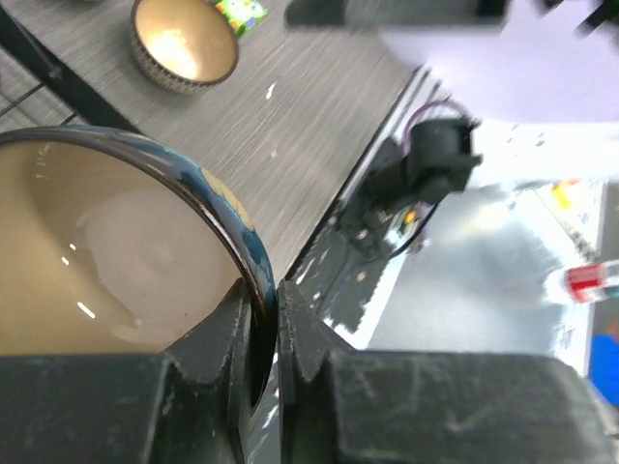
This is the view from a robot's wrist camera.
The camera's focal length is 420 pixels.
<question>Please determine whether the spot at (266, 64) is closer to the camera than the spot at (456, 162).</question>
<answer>No.</answer>
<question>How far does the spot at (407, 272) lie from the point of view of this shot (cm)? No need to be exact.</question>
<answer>From the viewpoint of this photo, the spot at (407, 272) is 59cm away.</answer>
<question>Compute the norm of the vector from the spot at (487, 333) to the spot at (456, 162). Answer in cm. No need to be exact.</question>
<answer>A string stretched from the spot at (487, 333) to the spot at (456, 162) would measure 32cm.</answer>
